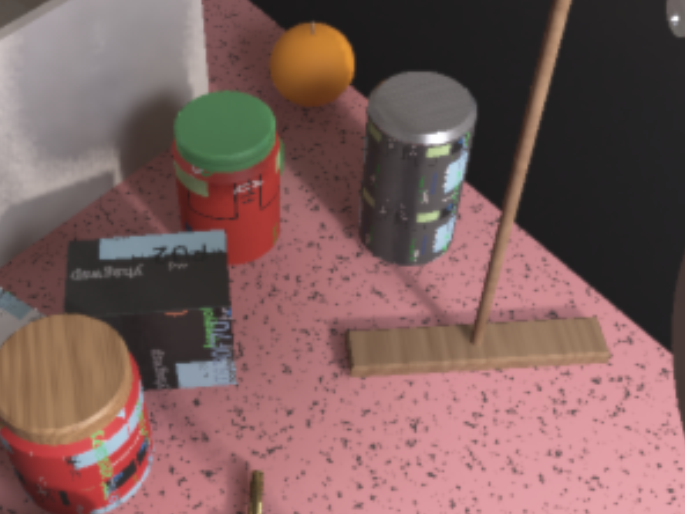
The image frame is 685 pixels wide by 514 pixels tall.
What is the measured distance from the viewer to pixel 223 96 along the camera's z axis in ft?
2.064

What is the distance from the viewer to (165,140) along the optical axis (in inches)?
29.07

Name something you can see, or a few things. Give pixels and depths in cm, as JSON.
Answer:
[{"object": "jar", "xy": [230, 172], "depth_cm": 60.6}]

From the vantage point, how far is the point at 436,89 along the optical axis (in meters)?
0.615

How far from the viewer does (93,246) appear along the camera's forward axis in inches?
22.63

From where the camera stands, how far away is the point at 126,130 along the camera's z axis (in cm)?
69.5

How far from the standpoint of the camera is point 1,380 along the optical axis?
0.496 m

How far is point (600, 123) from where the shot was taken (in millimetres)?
837

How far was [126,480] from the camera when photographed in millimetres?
540
